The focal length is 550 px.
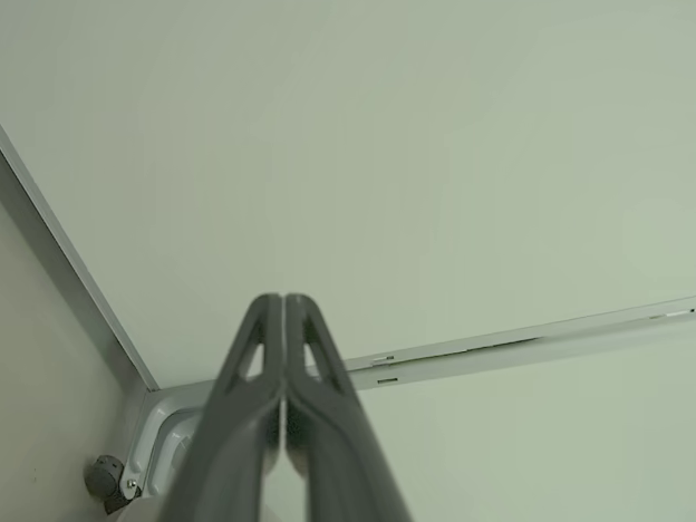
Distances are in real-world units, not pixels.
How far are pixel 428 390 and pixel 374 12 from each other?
0.599m

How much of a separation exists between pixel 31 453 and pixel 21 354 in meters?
0.136

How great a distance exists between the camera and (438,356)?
0.912m

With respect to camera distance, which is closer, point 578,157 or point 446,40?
point 446,40

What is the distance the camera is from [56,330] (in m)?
0.784

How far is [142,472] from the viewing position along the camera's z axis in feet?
2.719

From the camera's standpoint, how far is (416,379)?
0.928m

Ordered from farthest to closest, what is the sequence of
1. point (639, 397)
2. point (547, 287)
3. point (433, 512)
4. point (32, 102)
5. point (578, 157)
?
1. point (433, 512)
2. point (639, 397)
3. point (547, 287)
4. point (578, 157)
5. point (32, 102)

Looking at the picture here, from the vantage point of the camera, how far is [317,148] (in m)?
0.699

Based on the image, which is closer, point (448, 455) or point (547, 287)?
point (547, 287)

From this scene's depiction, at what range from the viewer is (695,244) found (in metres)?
0.805

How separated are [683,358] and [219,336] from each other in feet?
2.393

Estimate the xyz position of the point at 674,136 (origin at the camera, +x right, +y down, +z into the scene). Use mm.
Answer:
(389, -149, 716)

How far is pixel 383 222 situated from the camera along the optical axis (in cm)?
76.4

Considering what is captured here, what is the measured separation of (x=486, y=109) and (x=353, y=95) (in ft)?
0.526

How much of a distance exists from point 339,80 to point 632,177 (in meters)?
0.392

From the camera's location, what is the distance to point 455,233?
0.781 m

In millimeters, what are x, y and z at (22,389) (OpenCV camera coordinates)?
(-443, 177, 685)

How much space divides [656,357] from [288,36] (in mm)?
743

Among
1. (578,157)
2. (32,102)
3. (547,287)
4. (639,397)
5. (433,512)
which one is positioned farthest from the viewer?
(433,512)

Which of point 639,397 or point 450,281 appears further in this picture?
point 639,397

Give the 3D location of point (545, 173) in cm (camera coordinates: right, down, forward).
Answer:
(24.8, -11.0, 73.9)

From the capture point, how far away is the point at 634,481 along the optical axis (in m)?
1.085
